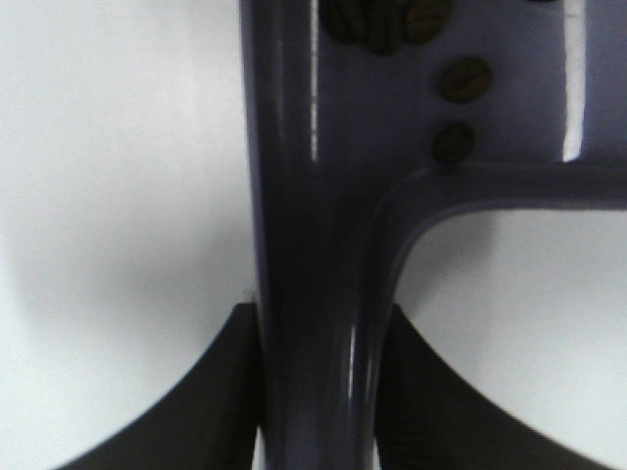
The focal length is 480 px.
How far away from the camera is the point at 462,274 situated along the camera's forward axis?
11.7cm

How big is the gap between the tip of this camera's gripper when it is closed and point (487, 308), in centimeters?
4.5

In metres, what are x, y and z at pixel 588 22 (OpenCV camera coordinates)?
(0.056, -0.039, 0.100)

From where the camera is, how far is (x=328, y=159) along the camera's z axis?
0.342ft

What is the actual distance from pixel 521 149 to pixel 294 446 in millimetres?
90

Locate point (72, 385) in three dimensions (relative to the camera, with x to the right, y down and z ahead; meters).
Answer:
(-0.063, 0.045, 0.128)

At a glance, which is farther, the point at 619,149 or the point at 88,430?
the point at 88,430

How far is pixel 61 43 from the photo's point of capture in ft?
0.312

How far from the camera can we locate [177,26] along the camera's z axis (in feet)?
0.310

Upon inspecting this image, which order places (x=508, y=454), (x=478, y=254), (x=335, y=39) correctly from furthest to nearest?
(x=478, y=254)
(x=335, y=39)
(x=508, y=454)

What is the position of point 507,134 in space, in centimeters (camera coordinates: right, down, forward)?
(4.2, -1.7, 10.4)

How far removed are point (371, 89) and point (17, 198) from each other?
81mm

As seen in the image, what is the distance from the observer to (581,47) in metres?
0.100

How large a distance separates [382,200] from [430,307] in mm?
33

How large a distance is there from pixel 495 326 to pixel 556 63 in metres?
0.064

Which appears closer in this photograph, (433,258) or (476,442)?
(476,442)

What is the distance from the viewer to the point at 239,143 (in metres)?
0.103

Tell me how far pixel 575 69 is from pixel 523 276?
48mm

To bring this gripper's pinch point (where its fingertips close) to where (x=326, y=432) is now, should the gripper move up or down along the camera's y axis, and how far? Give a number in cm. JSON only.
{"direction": "down", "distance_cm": 2.4}

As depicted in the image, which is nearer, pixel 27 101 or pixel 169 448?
pixel 169 448

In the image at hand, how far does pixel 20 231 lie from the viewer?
11.1 centimetres

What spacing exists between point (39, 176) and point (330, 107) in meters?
0.065

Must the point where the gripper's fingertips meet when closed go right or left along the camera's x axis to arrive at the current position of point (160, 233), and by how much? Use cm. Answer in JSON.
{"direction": "left", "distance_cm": 3.5}

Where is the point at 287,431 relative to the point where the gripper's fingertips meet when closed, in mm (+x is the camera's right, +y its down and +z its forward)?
(-6, 23, 2)

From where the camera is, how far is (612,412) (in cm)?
13.6

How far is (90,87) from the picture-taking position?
0.323 ft

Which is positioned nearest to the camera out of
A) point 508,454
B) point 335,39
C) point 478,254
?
point 508,454
